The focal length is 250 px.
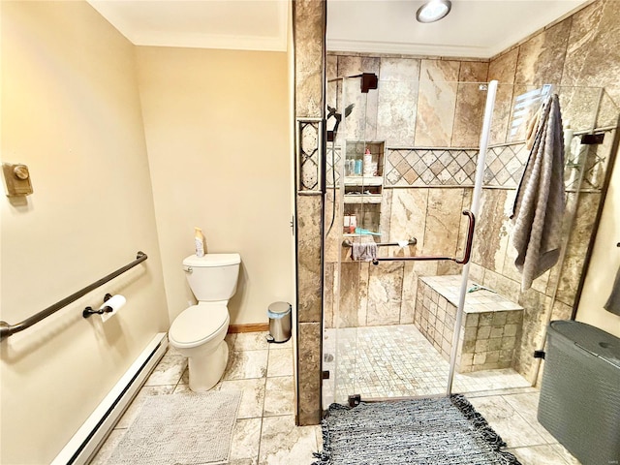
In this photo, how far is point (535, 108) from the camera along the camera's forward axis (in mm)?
1553

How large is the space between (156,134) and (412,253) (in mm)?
2239

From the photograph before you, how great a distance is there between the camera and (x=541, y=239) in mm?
1373

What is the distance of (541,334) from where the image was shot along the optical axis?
165 centimetres

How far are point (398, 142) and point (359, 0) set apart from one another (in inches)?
38.2

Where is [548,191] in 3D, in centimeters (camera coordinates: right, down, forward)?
(125, -21, 132)

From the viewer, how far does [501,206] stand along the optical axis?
1.94 metres

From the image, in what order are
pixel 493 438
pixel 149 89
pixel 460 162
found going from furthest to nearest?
1. pixel 460 162
2. pixel 149 89
3. pixel 493 438

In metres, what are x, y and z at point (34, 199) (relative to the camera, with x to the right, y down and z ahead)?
(-1.18, -0.14, 1.09)

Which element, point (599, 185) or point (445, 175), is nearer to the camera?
point (599, 185)

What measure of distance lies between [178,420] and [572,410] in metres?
2.06

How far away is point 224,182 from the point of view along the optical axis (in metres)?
2.01

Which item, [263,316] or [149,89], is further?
[263,316]

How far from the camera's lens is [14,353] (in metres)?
0.97

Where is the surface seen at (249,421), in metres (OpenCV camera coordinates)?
(-0.35, 1.09, 1.46)

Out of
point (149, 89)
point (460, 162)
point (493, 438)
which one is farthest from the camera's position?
point (460, 162)

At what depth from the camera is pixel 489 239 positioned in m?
2.03

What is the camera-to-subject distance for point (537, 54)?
1647 mm

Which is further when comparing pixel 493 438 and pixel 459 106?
pixel 459 106

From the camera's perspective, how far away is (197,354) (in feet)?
5.09

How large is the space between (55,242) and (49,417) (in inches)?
30.2

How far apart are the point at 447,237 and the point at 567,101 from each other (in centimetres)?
114

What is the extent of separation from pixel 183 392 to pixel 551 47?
318cm
